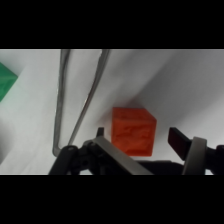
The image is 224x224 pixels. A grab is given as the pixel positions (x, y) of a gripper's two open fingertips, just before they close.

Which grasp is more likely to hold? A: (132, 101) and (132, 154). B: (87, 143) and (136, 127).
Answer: A

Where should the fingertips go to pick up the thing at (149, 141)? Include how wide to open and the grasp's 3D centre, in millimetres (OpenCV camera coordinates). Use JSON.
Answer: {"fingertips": [[103, 131], [157, 130]], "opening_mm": 85, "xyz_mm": [28, 27, 189]}

